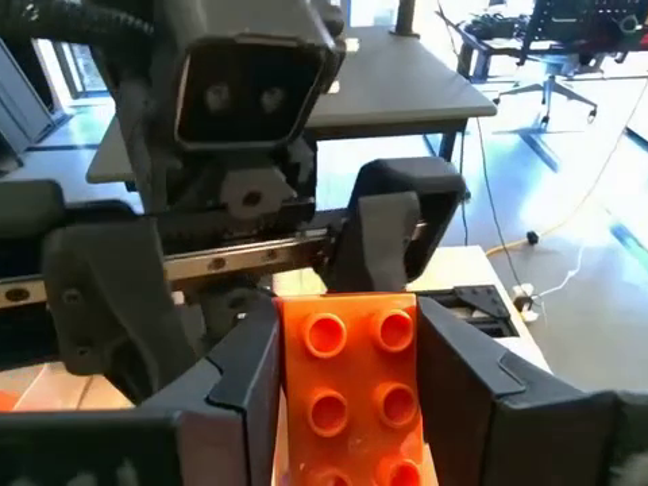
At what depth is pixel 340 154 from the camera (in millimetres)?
2695

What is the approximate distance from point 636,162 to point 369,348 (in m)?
3.312

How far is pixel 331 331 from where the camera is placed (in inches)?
3.82

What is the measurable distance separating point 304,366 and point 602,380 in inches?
71.54

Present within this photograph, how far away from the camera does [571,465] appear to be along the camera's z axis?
4.9cm

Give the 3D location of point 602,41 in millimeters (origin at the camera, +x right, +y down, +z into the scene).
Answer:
(1200, -872, 1940)

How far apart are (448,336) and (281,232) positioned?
0.300 feet

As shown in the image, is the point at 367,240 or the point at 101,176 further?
the point at 101,176

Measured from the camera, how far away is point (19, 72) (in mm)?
2628

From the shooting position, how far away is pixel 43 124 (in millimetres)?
2829

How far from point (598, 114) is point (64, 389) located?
3.622 metres

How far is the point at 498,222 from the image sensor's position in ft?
7.418

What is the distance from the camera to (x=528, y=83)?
327.5cm

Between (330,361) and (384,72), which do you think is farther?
(384,72)

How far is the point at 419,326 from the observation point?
0.310 feet

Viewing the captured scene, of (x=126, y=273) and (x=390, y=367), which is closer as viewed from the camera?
(x=390, y=367)

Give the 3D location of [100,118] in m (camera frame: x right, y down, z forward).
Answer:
(-1.612, -0.901, 3.057)
